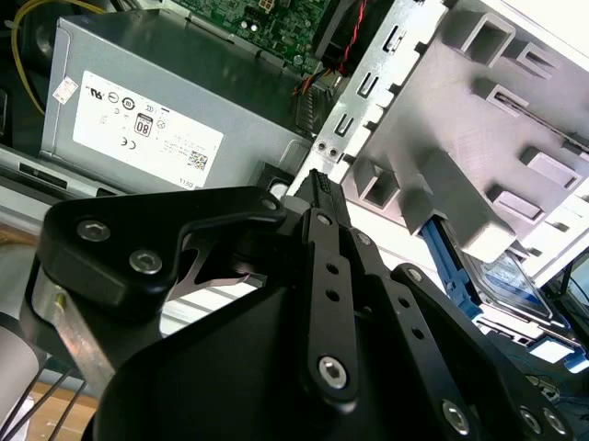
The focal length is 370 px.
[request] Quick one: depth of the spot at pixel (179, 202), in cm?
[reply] Around 9.5 centimetres.
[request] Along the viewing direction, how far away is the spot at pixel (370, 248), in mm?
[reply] Looks like 119 millimetres.
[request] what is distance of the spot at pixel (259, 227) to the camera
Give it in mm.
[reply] Roughly 108 millimetres.
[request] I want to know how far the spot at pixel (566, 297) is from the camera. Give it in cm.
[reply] It's roughly 109.5 centimetres from the lens.
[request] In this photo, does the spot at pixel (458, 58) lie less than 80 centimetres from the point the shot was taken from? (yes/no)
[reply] Yes
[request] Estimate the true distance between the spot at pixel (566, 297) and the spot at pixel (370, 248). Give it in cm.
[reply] I get 128.7 centimetres.
